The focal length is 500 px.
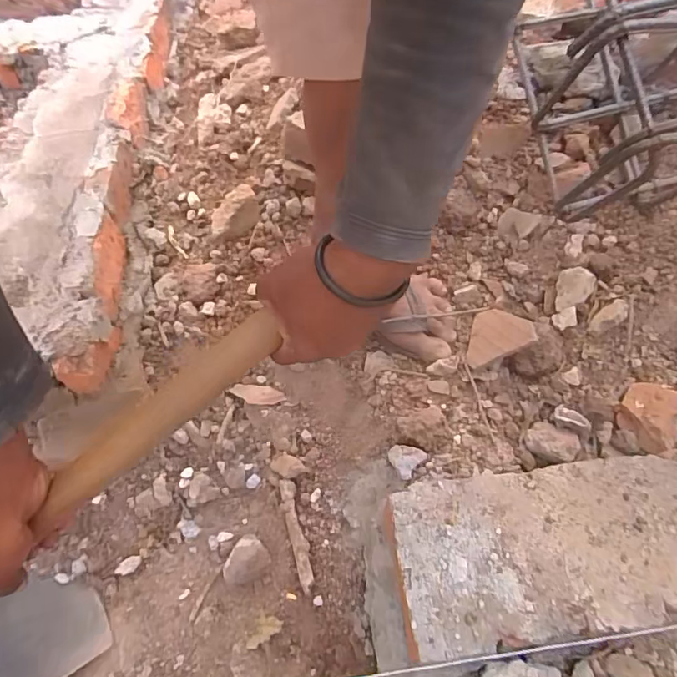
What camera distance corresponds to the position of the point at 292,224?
29.50 inches

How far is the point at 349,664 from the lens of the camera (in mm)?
578

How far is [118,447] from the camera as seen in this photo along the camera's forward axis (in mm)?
385

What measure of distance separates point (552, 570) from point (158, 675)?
0.455m

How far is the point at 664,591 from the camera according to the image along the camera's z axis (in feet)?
1.497

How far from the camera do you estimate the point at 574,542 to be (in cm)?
48.4

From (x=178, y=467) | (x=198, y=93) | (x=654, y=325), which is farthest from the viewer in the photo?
(x=198, y=93)

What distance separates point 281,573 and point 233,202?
510mm

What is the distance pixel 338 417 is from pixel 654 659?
0.417 metres

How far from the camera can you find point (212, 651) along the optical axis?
608 millimetres

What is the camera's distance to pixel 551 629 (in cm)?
44.6

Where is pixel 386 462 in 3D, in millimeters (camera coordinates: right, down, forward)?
(60, 154, 627)

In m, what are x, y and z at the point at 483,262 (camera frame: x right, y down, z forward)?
(0.202, -0.105, 0.695)

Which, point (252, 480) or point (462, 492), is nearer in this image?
point (462, 492)

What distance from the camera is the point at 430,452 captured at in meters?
0.585

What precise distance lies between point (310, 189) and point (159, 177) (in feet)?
0.905

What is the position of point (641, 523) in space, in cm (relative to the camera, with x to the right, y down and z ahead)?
(29.8, 18.2, 49.1)

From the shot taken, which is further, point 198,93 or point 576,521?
point 198,93

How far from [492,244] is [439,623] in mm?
470

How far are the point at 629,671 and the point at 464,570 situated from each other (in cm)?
18.2

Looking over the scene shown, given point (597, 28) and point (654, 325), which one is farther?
point (654, 325)

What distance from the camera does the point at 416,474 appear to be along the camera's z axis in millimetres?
582

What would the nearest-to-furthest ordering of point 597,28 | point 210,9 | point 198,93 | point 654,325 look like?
point 597,28
point 654,325
point 198,93
point 210,9
